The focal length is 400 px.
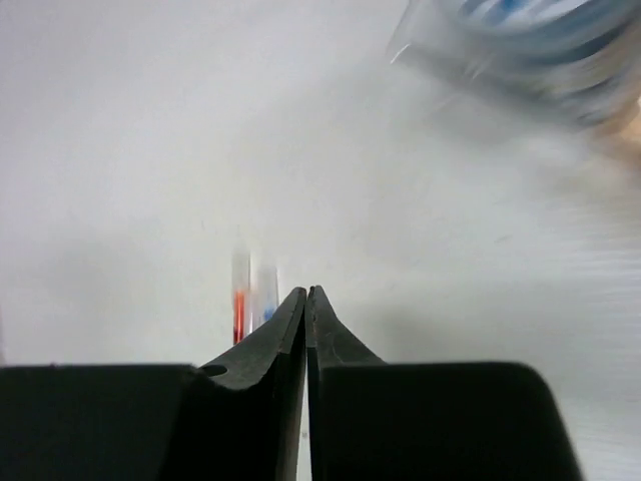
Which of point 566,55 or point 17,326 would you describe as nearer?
point 566,55

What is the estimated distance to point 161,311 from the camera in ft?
1.146

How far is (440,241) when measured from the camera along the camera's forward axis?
0.706 ft

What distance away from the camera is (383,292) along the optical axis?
0.235 meters

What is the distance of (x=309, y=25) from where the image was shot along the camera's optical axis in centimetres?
25.3

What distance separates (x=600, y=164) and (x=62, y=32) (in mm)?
513

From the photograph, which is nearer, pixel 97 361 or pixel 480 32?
pixel 480 32

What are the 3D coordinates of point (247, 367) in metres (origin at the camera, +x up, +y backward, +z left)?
(-0.024, -0.076, 0.014)

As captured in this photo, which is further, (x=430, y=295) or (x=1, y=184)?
(x=1, y=184)

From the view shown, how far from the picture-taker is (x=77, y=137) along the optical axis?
415 millimetres

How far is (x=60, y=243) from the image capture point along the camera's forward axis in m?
0.447

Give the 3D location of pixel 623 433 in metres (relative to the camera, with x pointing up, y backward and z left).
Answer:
(-0.085, -0.175, -0.135)

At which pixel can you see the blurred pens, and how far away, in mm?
(240, 298), 296 mm

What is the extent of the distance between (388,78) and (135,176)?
0.824ft

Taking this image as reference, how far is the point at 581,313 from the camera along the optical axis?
182mm

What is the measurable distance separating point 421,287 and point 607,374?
0.093 meters

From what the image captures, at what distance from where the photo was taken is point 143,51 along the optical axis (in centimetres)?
34.8

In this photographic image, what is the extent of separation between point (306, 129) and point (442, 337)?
0.152 metres
